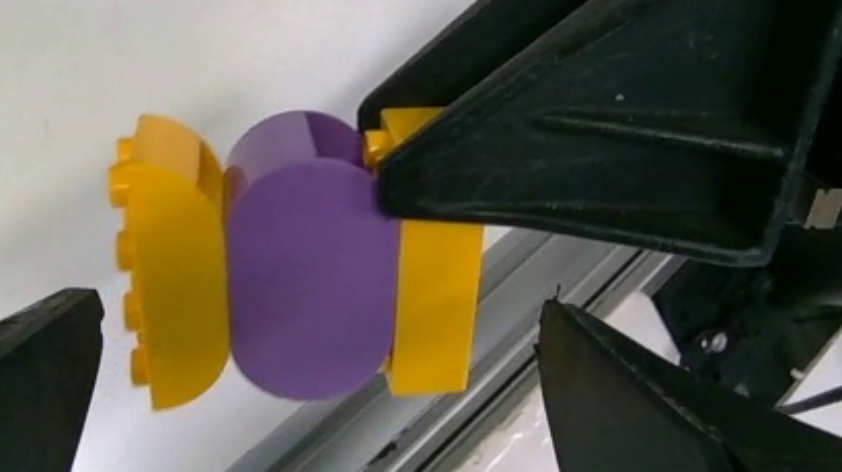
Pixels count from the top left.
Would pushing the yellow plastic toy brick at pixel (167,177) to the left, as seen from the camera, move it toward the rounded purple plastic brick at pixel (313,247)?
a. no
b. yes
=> a
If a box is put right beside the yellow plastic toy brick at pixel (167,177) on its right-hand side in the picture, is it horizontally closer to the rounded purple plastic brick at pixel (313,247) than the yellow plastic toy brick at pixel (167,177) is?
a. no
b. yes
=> b
